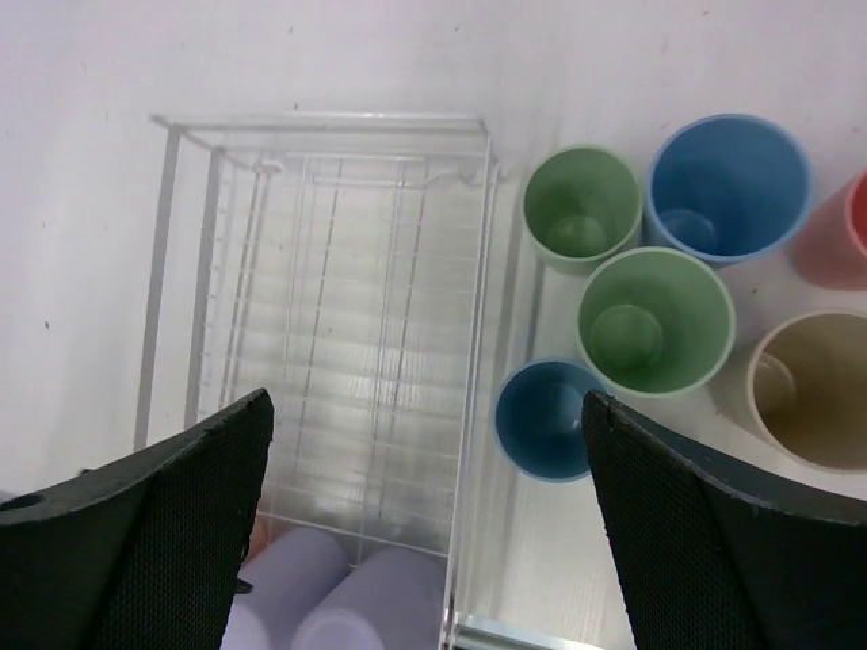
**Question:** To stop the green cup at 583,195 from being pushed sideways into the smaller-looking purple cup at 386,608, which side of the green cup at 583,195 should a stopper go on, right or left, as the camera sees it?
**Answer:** left

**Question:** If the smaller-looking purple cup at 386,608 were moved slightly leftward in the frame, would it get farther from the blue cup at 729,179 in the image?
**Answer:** yes

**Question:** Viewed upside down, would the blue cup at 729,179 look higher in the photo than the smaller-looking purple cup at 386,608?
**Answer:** no

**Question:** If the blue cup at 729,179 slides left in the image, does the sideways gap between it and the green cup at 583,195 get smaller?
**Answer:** yes

